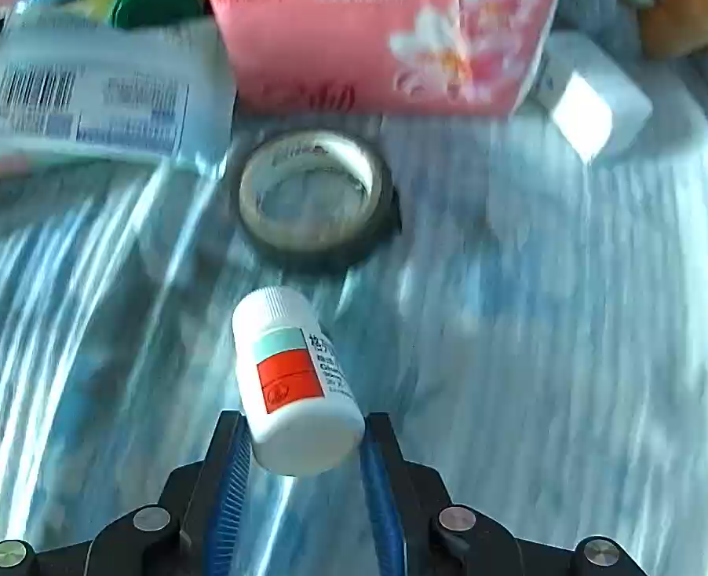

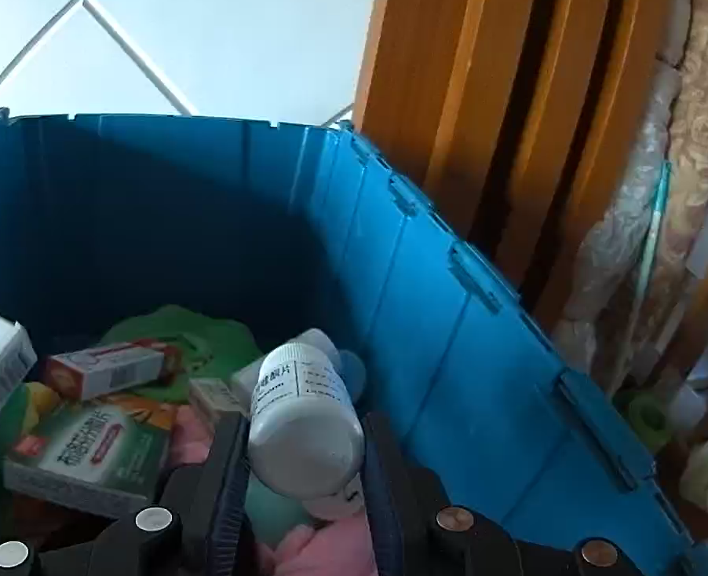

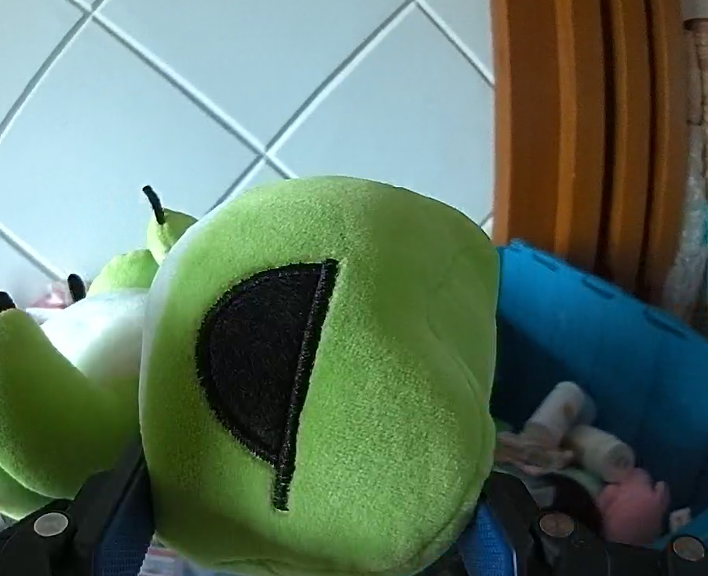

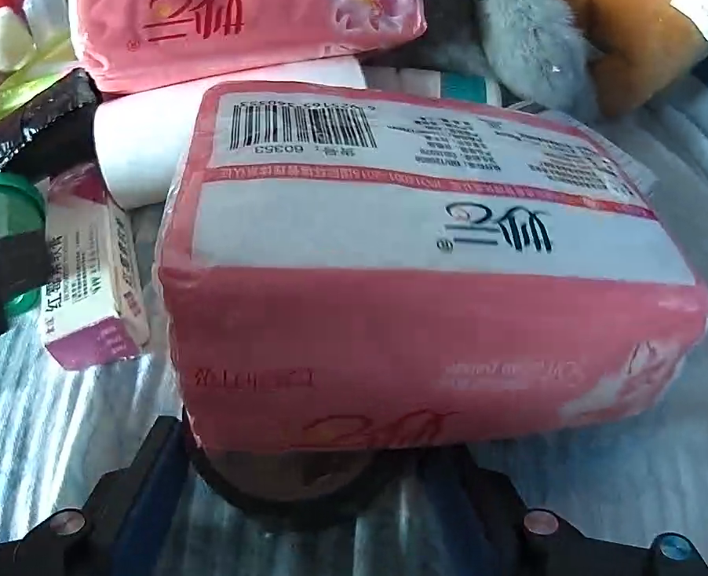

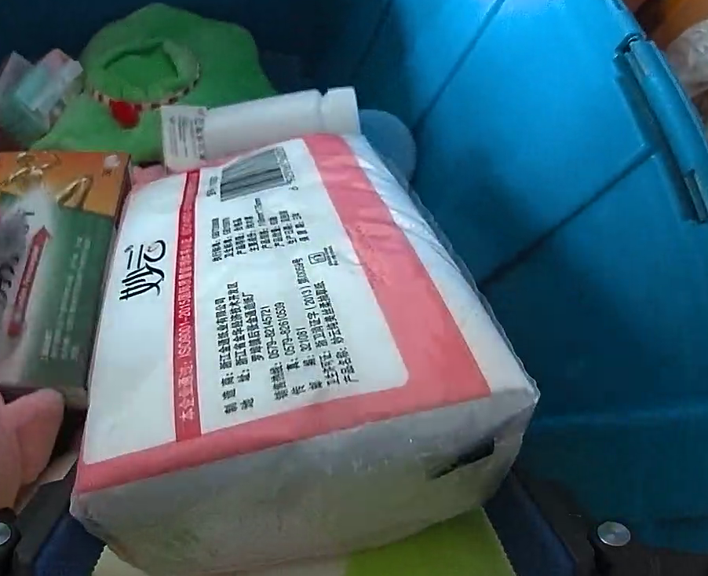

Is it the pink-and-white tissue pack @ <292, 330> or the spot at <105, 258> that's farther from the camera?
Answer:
The spot at <105, 258>
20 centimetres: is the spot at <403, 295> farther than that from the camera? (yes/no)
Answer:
No
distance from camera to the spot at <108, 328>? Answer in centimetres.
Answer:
10 centimetres
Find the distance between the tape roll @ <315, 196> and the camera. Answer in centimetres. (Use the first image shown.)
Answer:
17 centimetres
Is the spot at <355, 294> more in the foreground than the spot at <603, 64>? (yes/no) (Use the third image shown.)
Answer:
Yes
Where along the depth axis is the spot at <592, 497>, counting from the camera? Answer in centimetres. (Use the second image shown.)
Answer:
17 centimetres
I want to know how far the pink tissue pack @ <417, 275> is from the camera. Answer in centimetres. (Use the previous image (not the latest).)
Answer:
7 centimetres
